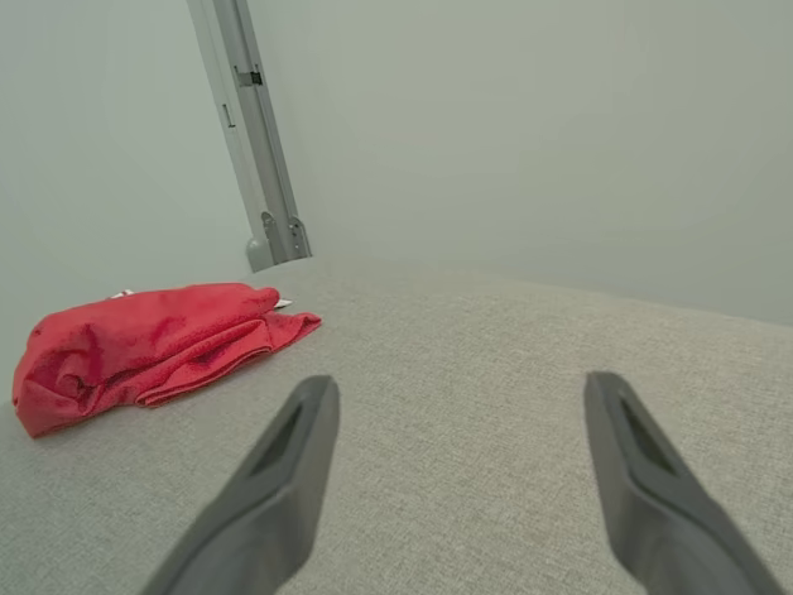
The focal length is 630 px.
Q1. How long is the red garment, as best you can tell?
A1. I'd guess 18.0 centimeters.

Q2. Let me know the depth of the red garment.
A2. It's roughly 42.2 centimeters from the lens.

